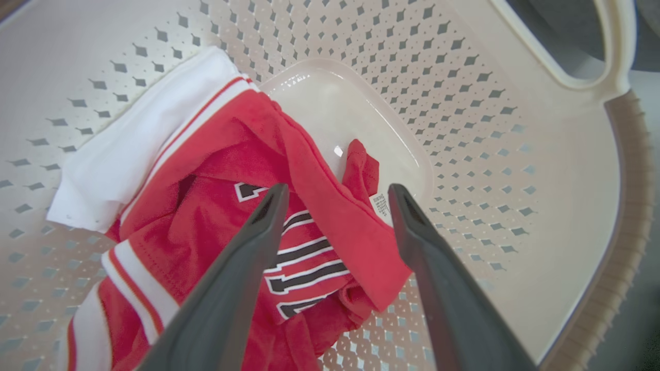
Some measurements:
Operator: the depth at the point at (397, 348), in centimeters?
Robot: About 13.8cm.
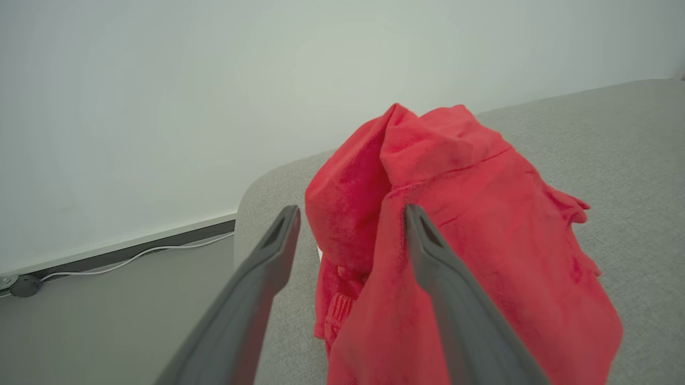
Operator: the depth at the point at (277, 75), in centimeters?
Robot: About 56.2cm.
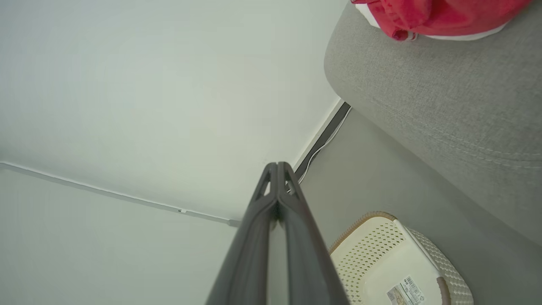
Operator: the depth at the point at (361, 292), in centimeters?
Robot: About 51.0cm.
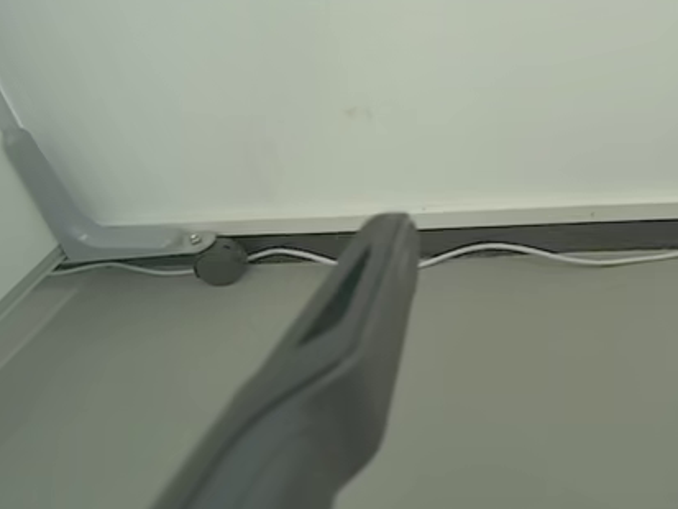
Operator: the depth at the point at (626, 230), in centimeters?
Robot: About 85.7cm.
